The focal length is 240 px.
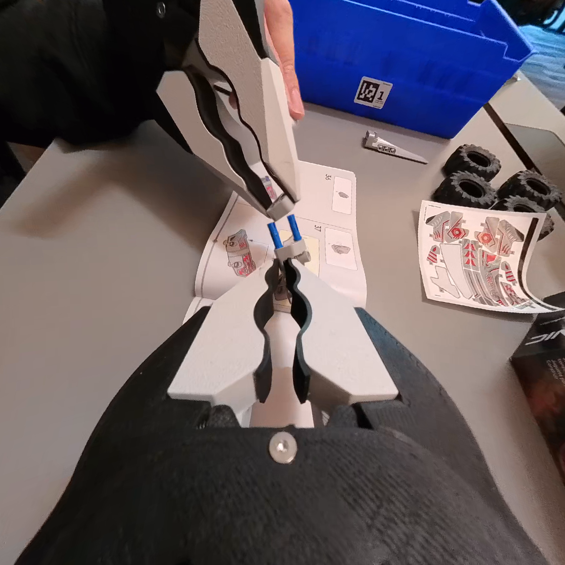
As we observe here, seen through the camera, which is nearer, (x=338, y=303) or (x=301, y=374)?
(x=301, y=374)

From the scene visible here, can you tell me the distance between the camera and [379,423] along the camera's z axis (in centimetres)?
5.8

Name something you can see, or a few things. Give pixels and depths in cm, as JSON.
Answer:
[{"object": "blue bin", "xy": [428, 61], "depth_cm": 27.3}, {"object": "sticker sheet", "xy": [477, 259], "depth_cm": 23.9}, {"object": "grey wedge panel", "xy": [391, 146], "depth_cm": 30.2}, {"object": "grey connector", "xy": [290, 249], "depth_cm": 14.4}]

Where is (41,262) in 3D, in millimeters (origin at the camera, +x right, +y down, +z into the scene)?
(-181, -15, 178)

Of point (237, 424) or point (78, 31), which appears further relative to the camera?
point (78, 31)

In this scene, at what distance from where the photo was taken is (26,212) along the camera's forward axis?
19.6cm

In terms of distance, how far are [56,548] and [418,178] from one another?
0.369 metres

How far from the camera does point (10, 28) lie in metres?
0.193

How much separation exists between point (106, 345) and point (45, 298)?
0.192 feet

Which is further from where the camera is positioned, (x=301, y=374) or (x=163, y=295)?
(x=163, y=295)

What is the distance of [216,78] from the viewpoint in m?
0.158

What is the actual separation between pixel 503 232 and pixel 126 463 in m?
0.334

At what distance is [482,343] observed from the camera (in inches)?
7.76

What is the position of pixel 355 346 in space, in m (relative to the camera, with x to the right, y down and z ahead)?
(0.024, 0.021, 0.077)

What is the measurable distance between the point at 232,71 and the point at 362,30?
251 mm

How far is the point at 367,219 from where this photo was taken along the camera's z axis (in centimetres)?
24.7

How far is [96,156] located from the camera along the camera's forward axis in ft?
0.774

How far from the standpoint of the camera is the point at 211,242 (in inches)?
7.89
